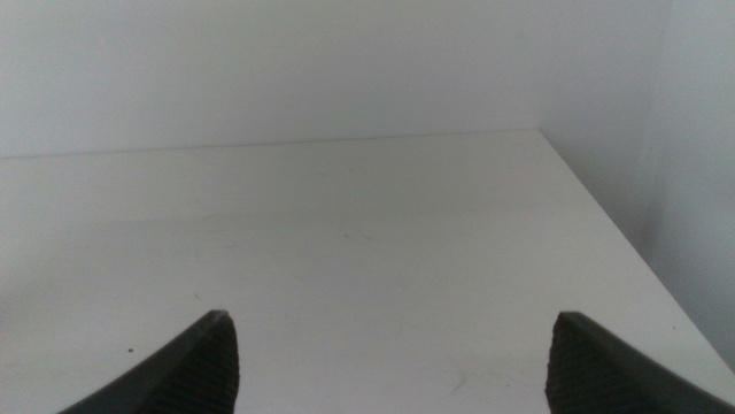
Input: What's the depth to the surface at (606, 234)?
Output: 0.439 m or so.
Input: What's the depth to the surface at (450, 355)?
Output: 0.330 m or so.
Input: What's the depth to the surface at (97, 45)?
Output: 0.595 m or so.
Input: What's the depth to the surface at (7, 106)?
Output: 0.629 m or so.
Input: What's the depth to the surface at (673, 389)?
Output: 0.082 m or so.
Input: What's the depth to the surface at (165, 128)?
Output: 0.639 m or so.
